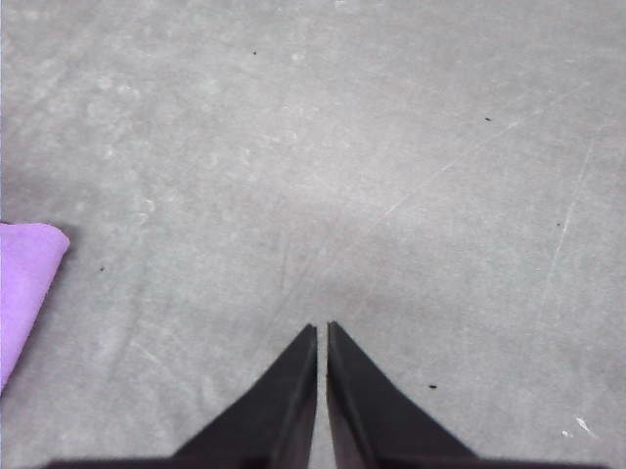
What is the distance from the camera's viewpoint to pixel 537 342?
12.75 inches

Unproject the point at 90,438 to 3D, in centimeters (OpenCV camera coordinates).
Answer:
(-14.3, 12.7, 27.6)

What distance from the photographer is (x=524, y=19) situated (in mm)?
473

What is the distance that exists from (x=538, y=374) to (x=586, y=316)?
0.06 meters

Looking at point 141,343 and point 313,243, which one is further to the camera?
point 313,243

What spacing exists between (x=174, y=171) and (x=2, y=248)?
0.13 metres

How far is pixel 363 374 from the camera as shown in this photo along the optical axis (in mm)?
93

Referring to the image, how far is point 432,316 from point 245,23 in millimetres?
331

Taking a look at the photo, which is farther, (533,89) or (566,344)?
(533,89)

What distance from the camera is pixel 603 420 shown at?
0.997ft

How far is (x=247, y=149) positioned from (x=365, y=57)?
0.514 ft

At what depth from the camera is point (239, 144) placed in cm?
37.8

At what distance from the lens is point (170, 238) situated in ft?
1.10

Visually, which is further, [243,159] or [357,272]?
[243,159]

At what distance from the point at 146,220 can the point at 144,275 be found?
0.147ft

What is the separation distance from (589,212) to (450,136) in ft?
0.43

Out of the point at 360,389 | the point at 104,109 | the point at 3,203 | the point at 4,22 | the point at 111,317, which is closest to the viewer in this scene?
the point at 360,389

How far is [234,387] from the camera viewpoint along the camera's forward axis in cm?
29.5

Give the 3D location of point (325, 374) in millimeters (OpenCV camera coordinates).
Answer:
(1, 36, 112)

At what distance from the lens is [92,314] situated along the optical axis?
1.010 ft

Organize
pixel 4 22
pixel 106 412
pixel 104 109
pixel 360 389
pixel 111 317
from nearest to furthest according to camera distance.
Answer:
1. pixel 360 389
2. pixel 106 412
3. pixel 111 317
4. pixel 104 109
5. pixel 4 22

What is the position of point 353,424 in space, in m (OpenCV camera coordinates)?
(0.006, 0.033, 0.077)

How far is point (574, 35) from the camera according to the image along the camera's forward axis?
18.45 inches
